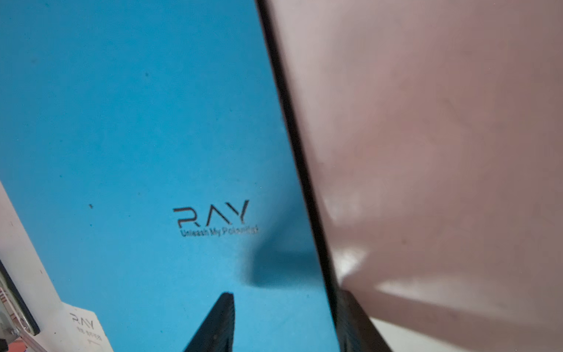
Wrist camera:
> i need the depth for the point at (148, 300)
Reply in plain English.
From where the picture was taken, the point at (148, 300) is about 0.143 m away.
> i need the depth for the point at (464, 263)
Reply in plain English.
From where the picture was taken, the point at (464, 263) is about 0.073 m away.
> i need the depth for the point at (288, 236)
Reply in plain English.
From where the picture was taken, the point at (288, 236) is about 0.093 m away.
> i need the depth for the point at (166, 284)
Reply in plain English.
From where the picture was taken, the point at (166, 284) is about 0.131 m away.
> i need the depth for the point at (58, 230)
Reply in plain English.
From where the picture was taken, the point at (58, 230) is about 0.162 m away.
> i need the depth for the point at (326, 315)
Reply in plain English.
From where the picture was taken, the point at (326, 315) is about 0.099 m away.
